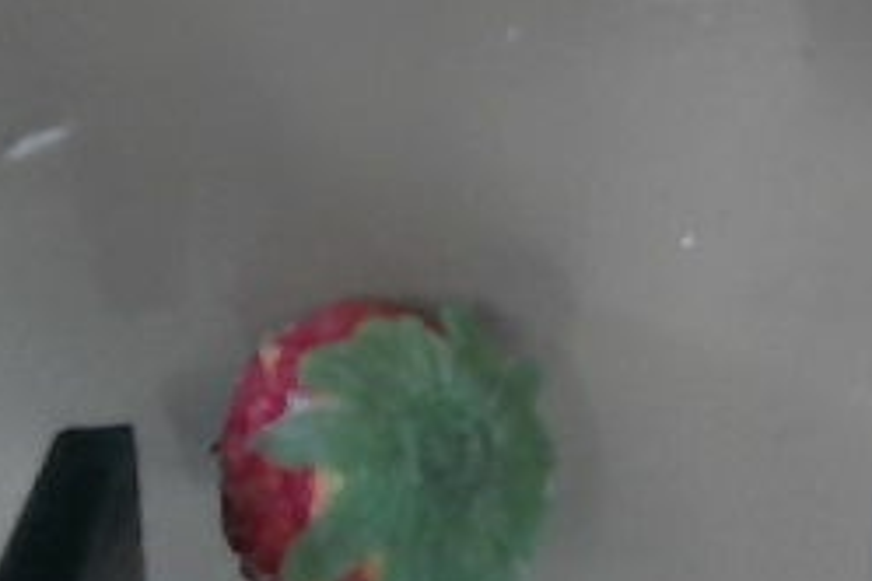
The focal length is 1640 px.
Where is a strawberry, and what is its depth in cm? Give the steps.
Location: (386, 456)
Edges: (222, 474), (548, 474)
Size in pixels = 548 - 222 = 326 px
Actual size ~ 2.9 cm
Depth = focal length * actual size / size in pixels = 1640 * 2.9 / 326 = 14.6 cm
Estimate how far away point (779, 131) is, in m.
0.151
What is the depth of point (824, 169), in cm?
15.5
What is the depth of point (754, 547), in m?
0.191
